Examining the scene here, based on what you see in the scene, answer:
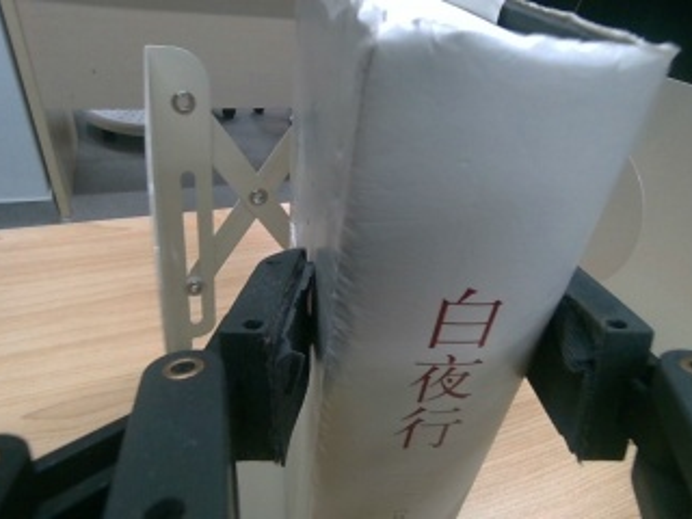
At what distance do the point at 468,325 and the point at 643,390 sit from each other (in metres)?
0.027

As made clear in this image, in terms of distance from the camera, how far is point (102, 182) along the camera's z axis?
5.462 feet

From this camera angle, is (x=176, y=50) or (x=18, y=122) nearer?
(x=176, y=50)

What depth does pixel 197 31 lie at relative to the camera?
1304 millimetres

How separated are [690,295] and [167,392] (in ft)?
1.109

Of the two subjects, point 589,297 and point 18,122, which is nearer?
point 589,297

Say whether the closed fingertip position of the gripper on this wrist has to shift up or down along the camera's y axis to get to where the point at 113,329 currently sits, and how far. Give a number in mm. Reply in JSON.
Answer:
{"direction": "down", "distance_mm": 36}

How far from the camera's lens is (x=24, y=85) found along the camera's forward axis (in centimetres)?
123.9

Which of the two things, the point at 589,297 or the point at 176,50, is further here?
the point at 176,50

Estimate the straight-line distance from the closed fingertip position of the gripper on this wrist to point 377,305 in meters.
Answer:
0.044

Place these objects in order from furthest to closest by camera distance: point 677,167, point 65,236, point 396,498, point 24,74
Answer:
point 24,74, point 65,236, point 677,167, point 396,498

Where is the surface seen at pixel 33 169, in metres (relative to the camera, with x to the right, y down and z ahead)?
(-0.903, -0.260, 1.371)

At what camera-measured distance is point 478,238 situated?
0.062 metres

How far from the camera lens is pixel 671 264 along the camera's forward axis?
301 millimetres

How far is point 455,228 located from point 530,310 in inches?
0.88

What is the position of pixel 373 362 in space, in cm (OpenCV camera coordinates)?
(0.4, 1.6, 7.5)

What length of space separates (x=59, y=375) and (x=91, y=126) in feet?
6.845

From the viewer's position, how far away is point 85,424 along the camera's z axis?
23.4 centimetres

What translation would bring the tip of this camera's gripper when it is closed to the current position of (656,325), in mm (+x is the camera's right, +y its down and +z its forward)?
(202, 39, 205)

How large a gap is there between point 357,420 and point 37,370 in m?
0.244

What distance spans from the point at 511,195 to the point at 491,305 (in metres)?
0.019

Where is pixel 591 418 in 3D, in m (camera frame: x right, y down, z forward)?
(0.039, 0.025, 0.073)

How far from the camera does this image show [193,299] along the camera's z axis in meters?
0.259

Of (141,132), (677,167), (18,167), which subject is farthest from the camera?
(141,132)

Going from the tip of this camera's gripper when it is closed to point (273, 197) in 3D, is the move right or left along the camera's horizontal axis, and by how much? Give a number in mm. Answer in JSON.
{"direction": "left", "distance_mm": 52}

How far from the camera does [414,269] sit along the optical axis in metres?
0.065

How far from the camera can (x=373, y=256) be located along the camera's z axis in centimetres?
6.4
